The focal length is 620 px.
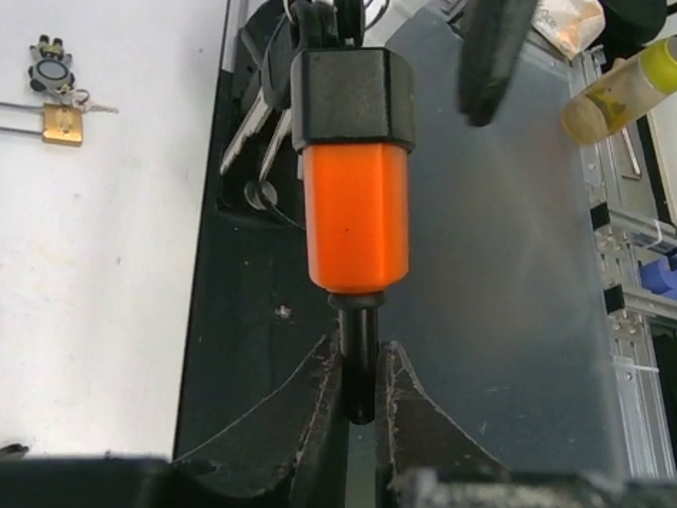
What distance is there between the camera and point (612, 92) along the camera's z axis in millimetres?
805

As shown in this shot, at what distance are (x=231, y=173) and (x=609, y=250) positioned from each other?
518 millimetres

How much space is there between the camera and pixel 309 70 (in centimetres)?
10.5

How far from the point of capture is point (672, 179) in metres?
2.39

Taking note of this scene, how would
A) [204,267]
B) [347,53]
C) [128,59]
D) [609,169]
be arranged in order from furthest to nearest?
[609,169]
[128,59]
[204,267]
[347,53]

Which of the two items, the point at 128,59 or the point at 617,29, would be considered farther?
the point at 617,29

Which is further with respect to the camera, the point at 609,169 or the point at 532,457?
the point at 609,169

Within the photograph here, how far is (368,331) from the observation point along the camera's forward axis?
11.9 cm

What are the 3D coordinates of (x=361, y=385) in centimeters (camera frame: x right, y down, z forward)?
(0.5, 2.7, 12.4)

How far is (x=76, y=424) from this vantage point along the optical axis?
0.42 meters

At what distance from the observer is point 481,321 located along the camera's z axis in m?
0.64

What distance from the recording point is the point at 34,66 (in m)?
0.49

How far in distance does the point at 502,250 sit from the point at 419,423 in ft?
2.07

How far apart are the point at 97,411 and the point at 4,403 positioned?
56mm

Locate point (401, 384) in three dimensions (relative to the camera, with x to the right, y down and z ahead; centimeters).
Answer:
(1.1, 2.3, 10.8)

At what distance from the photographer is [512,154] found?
769 millimetres

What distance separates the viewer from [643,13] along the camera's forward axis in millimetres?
1508

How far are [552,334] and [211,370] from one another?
398 millimetres

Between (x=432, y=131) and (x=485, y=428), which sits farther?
(x=432, y=131)

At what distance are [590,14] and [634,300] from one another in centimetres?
43.1

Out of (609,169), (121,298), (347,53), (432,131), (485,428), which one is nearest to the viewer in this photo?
(347,53)

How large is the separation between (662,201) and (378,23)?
234.9cm

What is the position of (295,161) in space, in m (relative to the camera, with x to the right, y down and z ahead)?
(-0.038, -0.084, 0.575)
